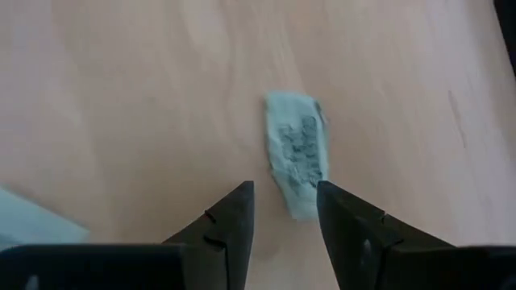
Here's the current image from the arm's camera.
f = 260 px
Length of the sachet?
59 mm
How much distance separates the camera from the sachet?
119 mm
